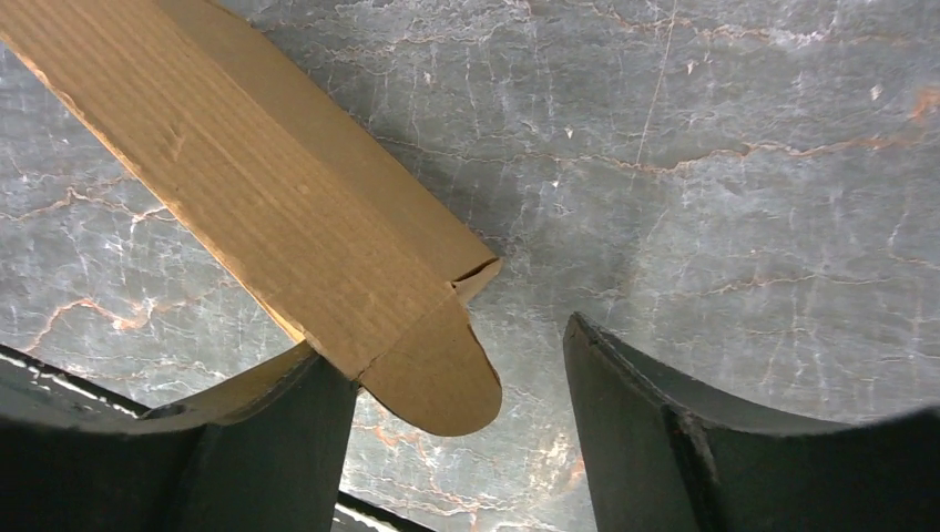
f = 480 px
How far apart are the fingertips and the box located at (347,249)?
0.044 m
